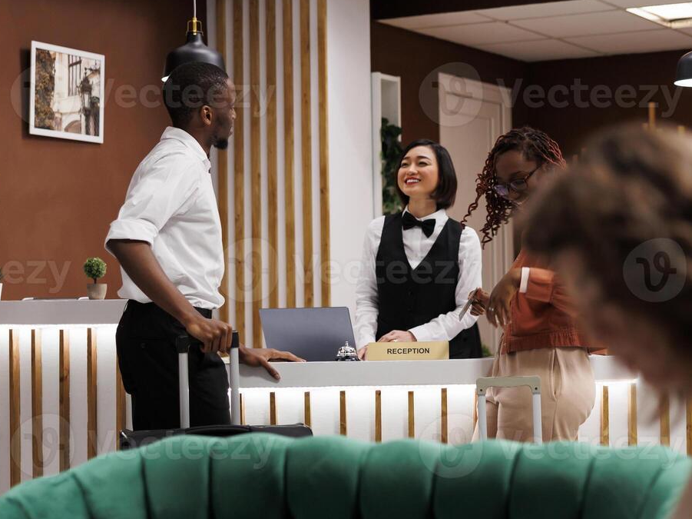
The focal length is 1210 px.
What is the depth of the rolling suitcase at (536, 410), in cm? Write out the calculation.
Edges: (476, 409), (542, 409)
True size ≈ 18.5 cm
Size in pixels = 542 − 476 = 66 px
Distance from the camera = focal length × true size / size in pixels = 1210 × 18.5 / 66 = 339.2 cm
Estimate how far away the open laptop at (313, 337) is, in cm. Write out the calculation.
Edges: (262, 336), (354, 334)
True size ≈ 31.7 cm
Size in pixels = √((354 − 262)² + (336 − 334)²) = 92 px
Distance from the camera = focal length × true size / size in pixels = 1210 × 31.7 / 92 = 416.9 cm
